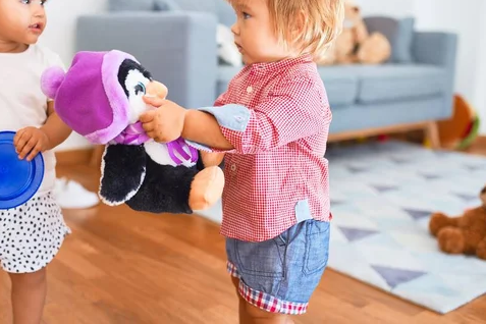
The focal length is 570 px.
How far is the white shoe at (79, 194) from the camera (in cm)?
210.2
